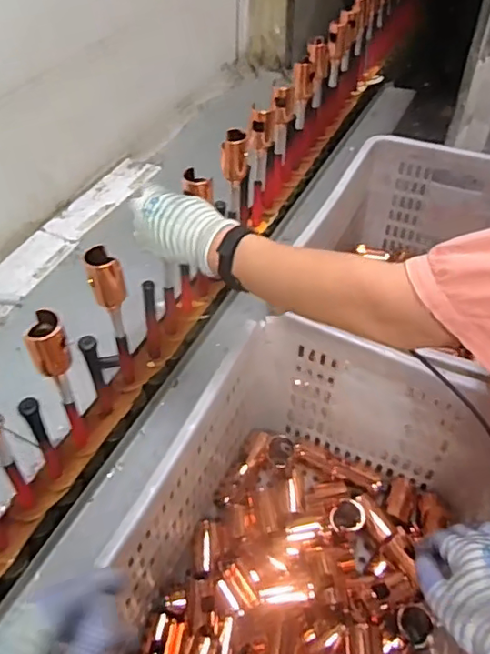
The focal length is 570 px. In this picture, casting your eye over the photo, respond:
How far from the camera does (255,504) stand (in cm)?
88.1

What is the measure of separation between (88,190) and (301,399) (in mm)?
662

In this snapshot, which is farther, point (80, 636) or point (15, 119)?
point (15, 119)

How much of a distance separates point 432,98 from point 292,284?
2.013 metres

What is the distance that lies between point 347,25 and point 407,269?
3.425 ft

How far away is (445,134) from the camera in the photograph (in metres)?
1.697

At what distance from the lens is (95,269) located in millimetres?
655

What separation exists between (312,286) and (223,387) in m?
0.207

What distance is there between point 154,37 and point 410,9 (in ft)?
3.494

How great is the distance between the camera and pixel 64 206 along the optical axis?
1.152 m

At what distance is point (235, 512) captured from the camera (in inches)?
34.32

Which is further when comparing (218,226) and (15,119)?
(15,119)

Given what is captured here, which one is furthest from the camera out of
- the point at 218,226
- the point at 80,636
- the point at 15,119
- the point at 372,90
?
the point at 372,90

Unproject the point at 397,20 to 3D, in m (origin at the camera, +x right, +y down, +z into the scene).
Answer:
(0.487, -0.981, 1.814)

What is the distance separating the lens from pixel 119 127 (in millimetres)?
1285

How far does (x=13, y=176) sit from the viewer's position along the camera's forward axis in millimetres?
1007

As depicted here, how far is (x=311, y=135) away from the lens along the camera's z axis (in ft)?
4.196

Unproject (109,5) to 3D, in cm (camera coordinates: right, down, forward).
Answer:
(-29.0, -68.9, 117.2)

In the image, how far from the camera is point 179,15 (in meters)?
1.376

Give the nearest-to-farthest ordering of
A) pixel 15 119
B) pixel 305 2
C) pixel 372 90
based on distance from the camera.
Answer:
pixel 15 119
pixel 372 90
pixel 305 2

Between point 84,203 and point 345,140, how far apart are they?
68.4cm

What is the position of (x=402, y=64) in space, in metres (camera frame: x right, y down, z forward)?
(0.540, -0.906, 1.964)

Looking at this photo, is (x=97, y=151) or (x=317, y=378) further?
(x=97, y=151)
